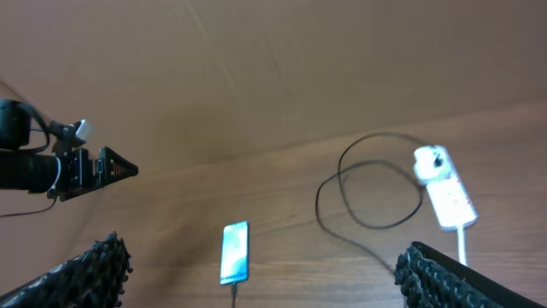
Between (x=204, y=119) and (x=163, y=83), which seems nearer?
(x=163, y=83)

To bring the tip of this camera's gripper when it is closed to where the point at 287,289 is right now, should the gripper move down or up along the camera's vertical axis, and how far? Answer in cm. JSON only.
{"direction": "down", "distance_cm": 26.8}

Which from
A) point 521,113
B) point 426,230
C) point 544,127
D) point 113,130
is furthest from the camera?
point 113,130

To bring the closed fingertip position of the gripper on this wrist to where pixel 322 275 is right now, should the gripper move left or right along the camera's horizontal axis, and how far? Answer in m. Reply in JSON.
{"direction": "right", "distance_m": 0.113}

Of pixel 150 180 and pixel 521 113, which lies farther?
pixel 150 180

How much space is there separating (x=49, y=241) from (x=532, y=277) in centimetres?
133.1

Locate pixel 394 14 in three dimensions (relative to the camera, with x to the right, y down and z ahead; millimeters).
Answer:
(262, -293, 583)

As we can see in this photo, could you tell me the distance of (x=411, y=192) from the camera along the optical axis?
0.648m

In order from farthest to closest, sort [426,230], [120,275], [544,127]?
[544,127], [426,230], [120,275]

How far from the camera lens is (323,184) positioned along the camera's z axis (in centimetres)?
75.8

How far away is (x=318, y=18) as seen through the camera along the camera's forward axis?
0.608m

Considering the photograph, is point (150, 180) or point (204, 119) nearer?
point (204, 119)

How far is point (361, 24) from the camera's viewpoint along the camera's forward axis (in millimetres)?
607

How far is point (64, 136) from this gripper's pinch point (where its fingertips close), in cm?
52.6

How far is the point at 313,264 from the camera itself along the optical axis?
0.624 m

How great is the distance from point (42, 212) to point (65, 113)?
0.363 m

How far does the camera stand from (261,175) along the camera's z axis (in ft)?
2.843

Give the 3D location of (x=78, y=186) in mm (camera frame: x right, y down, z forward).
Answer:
(-311, 54, 444)

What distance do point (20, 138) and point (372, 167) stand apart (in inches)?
28.18

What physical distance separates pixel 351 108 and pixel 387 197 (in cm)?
26.0

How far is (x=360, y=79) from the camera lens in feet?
2.302

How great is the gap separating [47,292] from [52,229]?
120.4 centimetres

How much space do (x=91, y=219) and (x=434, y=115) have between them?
1238mm

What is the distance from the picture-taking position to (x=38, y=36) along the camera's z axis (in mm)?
721

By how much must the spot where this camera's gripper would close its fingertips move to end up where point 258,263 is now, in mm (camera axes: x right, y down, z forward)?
(-30, 235, 583)

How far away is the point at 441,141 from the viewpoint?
0.705 meters

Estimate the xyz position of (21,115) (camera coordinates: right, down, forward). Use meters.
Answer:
(-0.359, -0.053, 0.396)
